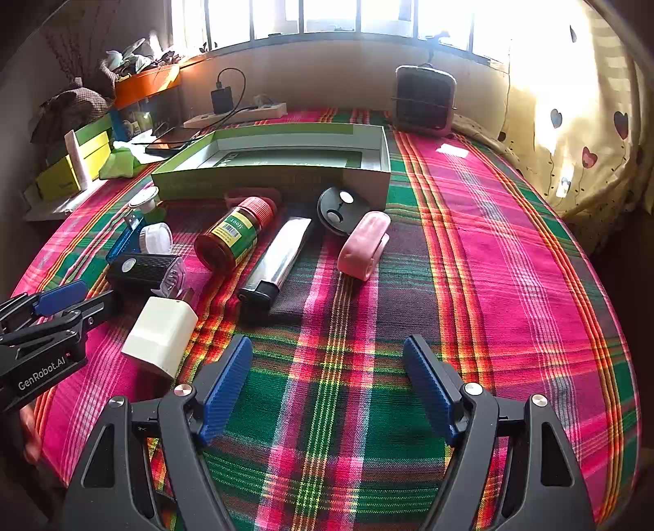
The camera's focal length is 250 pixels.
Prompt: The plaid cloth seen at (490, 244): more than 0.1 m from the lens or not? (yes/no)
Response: Yes.

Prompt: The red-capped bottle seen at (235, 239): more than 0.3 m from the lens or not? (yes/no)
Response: No.

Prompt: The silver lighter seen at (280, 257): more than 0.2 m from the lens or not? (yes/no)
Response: No.

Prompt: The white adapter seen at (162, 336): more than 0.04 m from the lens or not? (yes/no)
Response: Yes.

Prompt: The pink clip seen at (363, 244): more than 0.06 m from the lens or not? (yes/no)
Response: Yes.

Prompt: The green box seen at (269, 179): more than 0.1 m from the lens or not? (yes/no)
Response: Yes.

